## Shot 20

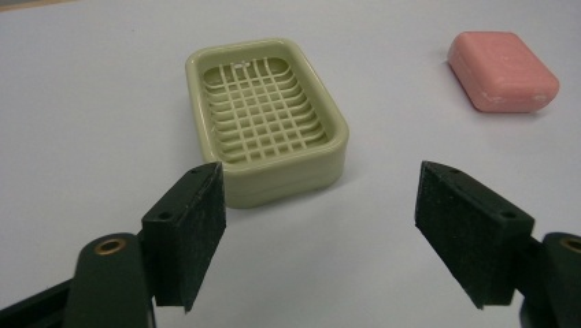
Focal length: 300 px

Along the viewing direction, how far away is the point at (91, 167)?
Approx. 18.8 centimetres
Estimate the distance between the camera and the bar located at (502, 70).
Approx. 21.7 centimetres
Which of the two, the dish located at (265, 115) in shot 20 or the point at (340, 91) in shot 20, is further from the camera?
The point at (340, 91) in shot 20
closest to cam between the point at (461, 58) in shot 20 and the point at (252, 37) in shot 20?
The point at (461, 58) in shot 20
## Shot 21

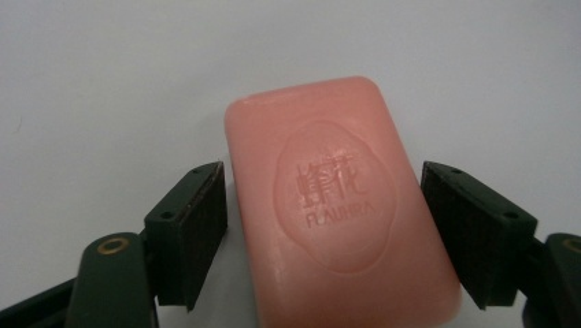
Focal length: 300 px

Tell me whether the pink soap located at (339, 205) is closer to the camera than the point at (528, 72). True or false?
True
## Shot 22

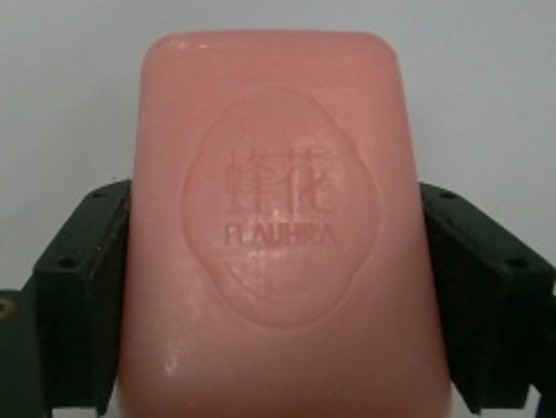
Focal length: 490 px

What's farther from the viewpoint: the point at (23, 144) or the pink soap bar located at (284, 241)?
The point at (23, 144)
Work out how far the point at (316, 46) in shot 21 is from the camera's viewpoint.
Approx. 13.5 centimetres
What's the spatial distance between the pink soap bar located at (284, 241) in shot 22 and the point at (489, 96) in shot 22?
Approx. 10.3 centimetres
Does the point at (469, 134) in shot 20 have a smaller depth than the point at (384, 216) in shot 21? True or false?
False
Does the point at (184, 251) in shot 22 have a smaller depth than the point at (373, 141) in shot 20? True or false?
True
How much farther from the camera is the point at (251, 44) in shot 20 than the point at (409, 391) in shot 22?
14.4 centimetres
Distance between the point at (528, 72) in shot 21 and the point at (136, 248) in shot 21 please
Approx. 16.5 centimetres
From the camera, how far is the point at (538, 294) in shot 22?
Approx. 7.3 centimetres
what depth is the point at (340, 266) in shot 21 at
Approx. 7.4 centimetres
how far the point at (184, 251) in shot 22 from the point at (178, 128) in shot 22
Approx. 2.2 centimetres
